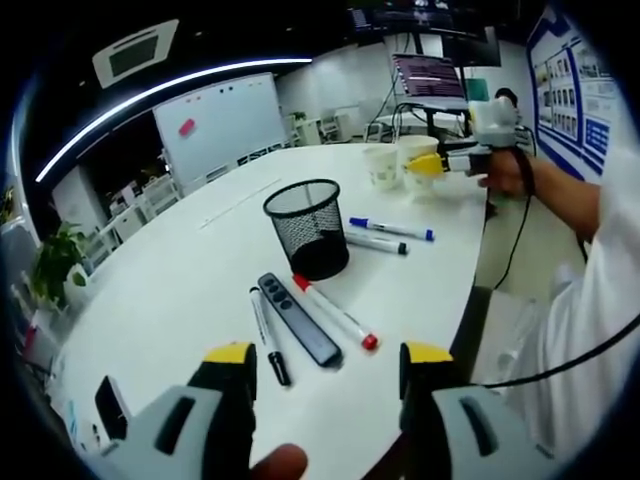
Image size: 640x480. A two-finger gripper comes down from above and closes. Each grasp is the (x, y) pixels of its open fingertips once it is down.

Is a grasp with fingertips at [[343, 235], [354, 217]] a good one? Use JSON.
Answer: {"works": false, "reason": "off_balance"}

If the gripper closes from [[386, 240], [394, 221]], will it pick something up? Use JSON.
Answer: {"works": true}

